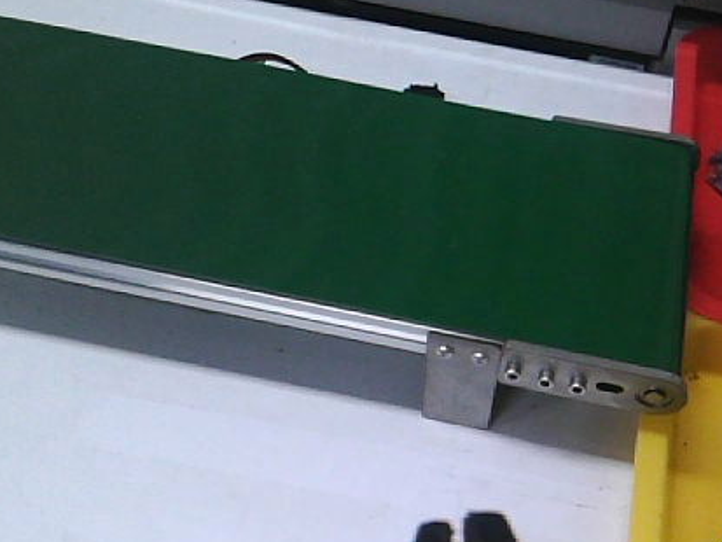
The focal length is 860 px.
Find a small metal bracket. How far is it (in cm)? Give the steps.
Position in the image: (462, 366)
Endpoints: (424, 374), (495, 386)
Apparent span = √((495 − 424)² + (386 − 374)²) = 72 px
Actual span ≈ 3.3 cm
Depth = focal length × actual span / apparent span = 860 × 3.3 / 72 = 39.4 cm
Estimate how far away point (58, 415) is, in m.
0.416
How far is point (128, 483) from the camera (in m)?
0.398
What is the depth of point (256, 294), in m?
0.379
